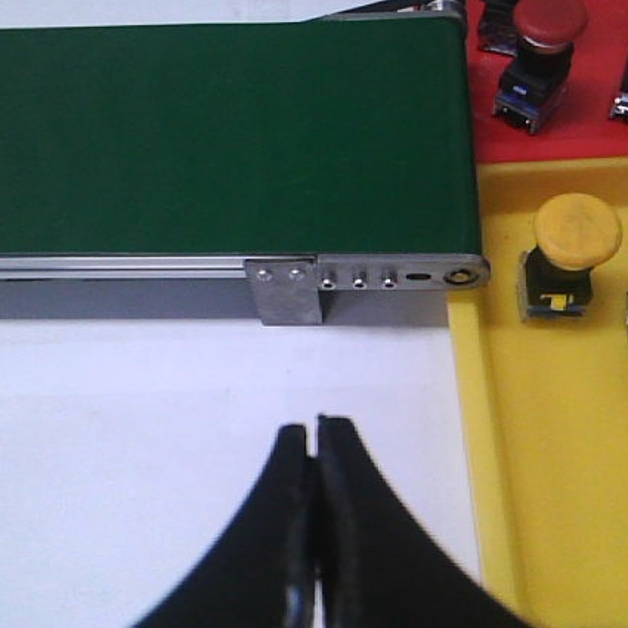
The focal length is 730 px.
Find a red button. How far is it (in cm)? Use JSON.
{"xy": [548, 16], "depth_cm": 38.5}
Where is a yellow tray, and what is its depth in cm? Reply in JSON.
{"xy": [625, 540], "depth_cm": 33.5}
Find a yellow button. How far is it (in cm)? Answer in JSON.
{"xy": [578, 231], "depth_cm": 32.5}
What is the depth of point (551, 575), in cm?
33.1
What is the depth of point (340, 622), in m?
0.070
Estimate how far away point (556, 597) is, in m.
0.326
